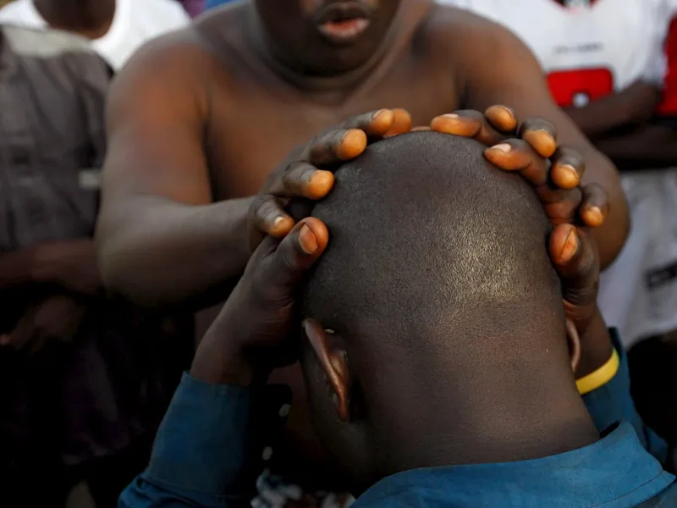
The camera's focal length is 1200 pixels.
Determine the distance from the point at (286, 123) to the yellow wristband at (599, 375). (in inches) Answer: It comes to 17.6 inches.
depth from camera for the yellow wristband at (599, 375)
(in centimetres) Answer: The depth is 111.9 centimetres.
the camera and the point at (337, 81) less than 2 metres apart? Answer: yes
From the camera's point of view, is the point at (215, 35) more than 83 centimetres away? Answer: yes
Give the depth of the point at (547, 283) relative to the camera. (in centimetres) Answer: It's about 97.2 centimetres away.
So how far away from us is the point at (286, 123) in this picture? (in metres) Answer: About 1.323 metres.
